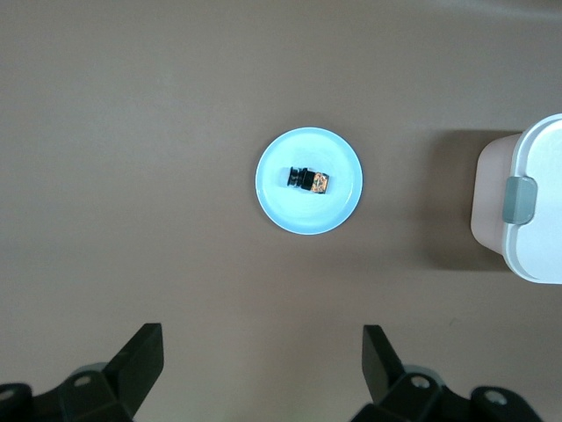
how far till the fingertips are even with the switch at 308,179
16.7 in
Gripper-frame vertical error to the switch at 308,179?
Up: 3.3 in
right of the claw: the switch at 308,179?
Yes
